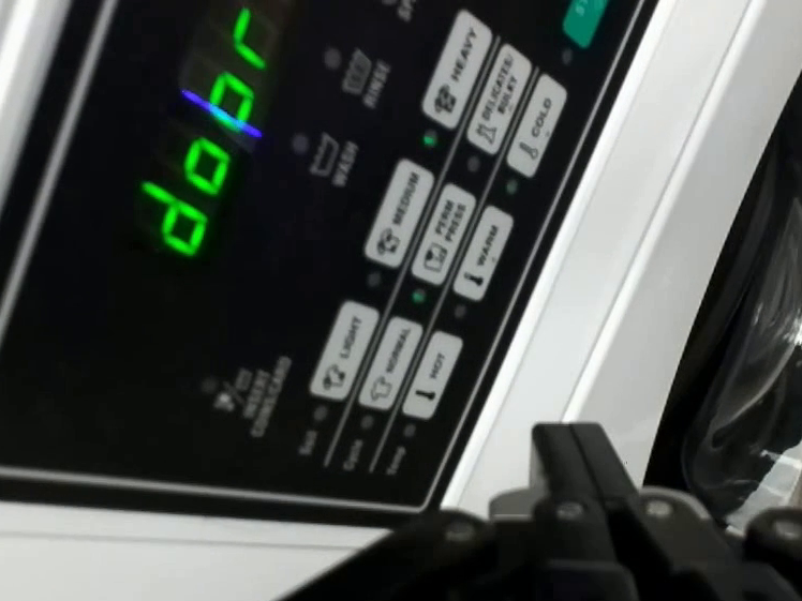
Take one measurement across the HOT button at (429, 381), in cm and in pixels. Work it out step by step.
Physical size: about 2.4 cm
Opposite edges: (415, 417), (450, 334)
Size in the image = sqrt((450 - 415)^2 + (417 - 334)^2) = 90 px
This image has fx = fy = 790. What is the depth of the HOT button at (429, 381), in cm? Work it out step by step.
Distance from the camera = focal length * physical size / size in the image = 790 * 2.4 / 90 = 21.1 cm
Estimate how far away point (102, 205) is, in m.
0.14
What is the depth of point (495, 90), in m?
0.19
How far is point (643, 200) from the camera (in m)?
0.24
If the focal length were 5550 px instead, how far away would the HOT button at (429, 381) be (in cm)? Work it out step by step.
Distance from the camera = focal length * physical size / size in the image = 5550 * 2.4 / 90 = 148.0 cm
